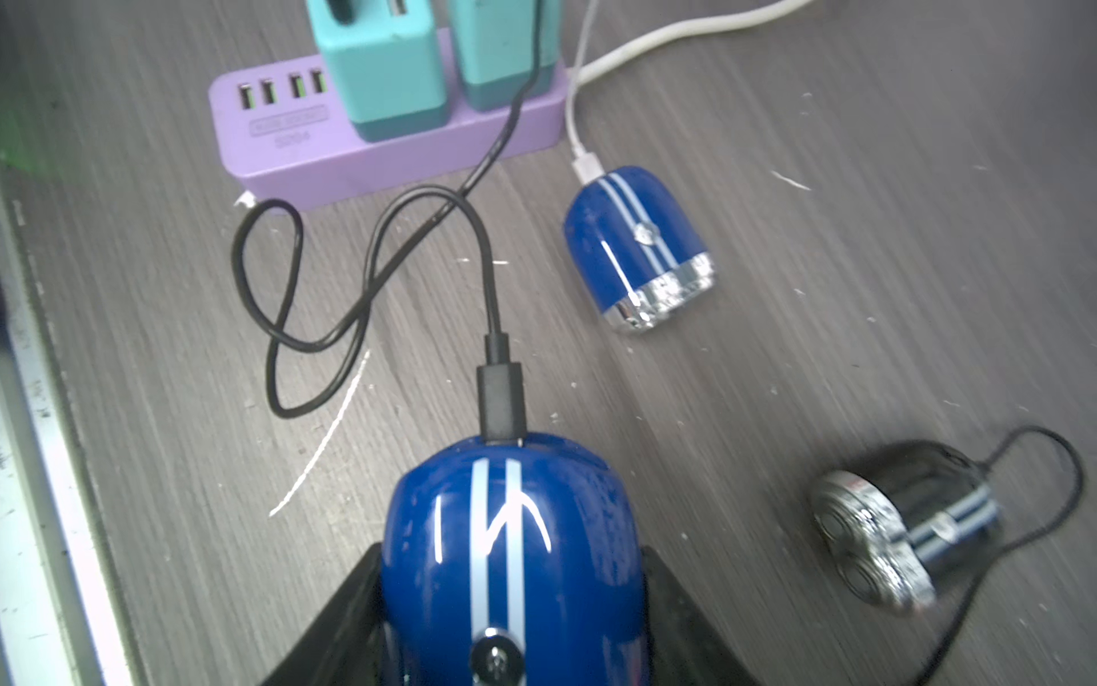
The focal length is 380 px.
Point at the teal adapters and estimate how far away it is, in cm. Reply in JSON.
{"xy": [387, 72], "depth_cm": 14.1}
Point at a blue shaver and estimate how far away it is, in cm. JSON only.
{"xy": [509, 535], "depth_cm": 6.9}
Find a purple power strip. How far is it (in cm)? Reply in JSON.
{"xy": [387, 155], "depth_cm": 17.6}
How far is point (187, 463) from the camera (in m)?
0.170
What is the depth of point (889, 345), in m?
0.205
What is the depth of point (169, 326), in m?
0.179
